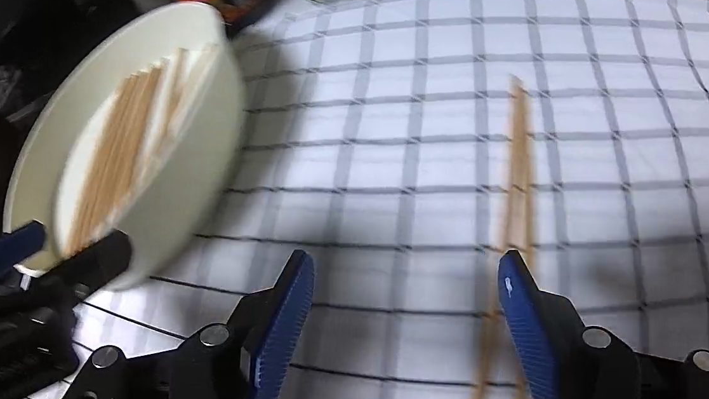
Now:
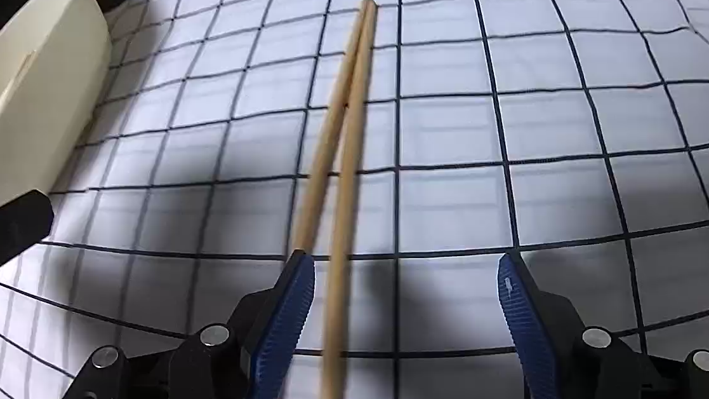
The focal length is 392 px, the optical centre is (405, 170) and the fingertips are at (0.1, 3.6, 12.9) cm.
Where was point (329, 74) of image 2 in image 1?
[490, 155]
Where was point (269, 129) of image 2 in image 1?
[446, 203]
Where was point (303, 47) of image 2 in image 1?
[465, 126]
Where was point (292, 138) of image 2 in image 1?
[470, 214]
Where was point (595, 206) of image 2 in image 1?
[688, 274]
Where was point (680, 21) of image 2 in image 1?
out of view
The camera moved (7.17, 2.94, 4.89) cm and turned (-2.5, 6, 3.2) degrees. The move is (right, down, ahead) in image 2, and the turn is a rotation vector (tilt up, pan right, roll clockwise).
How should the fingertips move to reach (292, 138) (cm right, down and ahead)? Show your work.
Match in image 1: (470, 214)
Lens distortion: small
Without the rotation = (470, 214) rotated by (2.5, -6, -3.2) degrees = (430, 194)
Parallax in x = 430 − 292 = 138 px
Pixels from centre = 430 − 405 = 25 px
Depth = (focal length × move right − pixels from centre × move ahead) ÷ parallax = (392 × 7.17 − 25 × 4.89) ÷ 138 = (2810.64 − 122.25) ÷ 138 = 2688.39 ÷ 138 = 19.5 cm
Right of the camera ≈ -5.8 cm
Down from the camera ≈ -1.6 cm
From the fingertips = (right, down, depth) − fingertips = (-5.8, -1.6, 19.5) − (0.1, 3.6, 12.9) = (-5.9, -5.2, 6.6) cm
Between the fingers? no
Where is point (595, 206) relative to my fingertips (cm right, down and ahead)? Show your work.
Match in image 1: (688, 274)
Lens distortion: too large to triangulate
Depth by eye ≈ 15.0 cm
Right of the camera ≈ 7.9 cm
Down from the camera ≈ 1.5 cm
From the fingertips = (right, down, depth) − fingertips = (7.9, 1.5, 15.0) − (0.1, 3.6, 12.9) = (7.8, -2.1, 2.1) cm
Between the fingers? no
